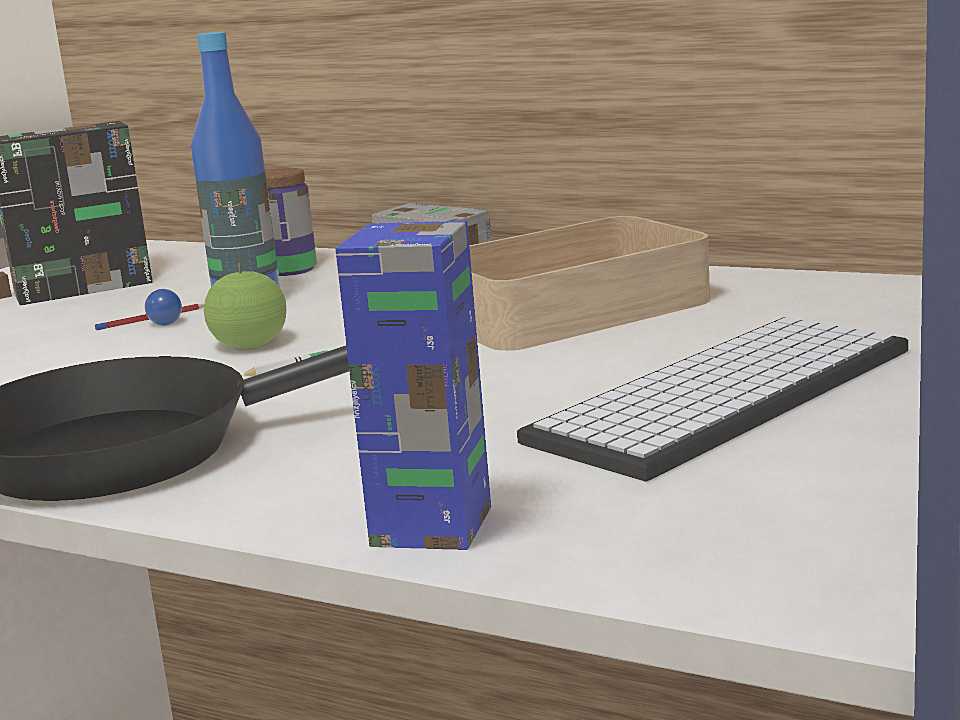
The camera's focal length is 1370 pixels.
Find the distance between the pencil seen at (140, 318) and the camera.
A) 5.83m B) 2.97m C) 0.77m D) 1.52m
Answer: D
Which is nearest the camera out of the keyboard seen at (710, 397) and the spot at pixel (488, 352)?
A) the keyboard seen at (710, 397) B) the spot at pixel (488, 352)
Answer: A
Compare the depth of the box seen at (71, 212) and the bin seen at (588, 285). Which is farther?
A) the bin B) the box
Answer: B
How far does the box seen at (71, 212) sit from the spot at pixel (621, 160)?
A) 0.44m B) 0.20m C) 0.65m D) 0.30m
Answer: C
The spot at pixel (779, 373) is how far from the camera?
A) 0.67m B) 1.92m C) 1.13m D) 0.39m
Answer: C
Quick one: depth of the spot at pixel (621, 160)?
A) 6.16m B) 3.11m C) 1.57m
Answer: C
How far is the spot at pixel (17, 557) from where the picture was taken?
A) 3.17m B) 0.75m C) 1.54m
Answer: A
